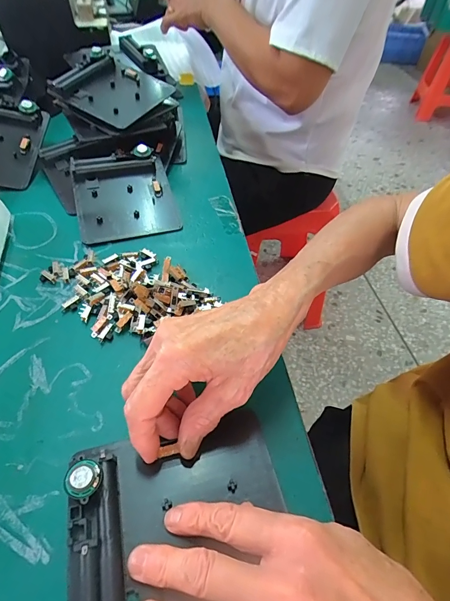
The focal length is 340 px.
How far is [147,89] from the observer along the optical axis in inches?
18.46

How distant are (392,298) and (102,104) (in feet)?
4.09

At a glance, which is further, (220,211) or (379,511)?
(220,211)

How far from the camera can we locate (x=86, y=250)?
365mm

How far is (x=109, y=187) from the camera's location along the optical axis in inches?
16.38

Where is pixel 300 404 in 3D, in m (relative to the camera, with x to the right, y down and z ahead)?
(0.237, 0.323, 1.073)

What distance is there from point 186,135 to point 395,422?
47.3 centimetres

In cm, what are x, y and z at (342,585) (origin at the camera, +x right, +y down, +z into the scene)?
(5.4, 13.1, 15.8)

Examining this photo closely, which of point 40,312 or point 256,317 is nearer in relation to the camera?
point 256,317

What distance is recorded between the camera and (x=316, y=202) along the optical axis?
0.85 m

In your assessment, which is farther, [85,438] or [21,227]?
[21,227]

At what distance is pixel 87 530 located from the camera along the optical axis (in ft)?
0.66

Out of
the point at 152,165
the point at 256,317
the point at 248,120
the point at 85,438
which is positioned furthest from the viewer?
the point at 248,120

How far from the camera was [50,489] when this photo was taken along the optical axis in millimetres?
223

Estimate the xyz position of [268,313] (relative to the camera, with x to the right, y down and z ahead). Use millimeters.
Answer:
(27, 8, 217)

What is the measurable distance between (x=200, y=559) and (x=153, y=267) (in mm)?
251

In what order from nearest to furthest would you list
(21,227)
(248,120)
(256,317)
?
(256,317) → (21,227) → (248,120)

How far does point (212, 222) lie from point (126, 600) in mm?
339

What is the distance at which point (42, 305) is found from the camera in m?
0.32

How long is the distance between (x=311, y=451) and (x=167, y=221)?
0.915 feet

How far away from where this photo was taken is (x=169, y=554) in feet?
0.62

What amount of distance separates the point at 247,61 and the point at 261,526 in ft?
2.24

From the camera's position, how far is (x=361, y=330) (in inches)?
49.39
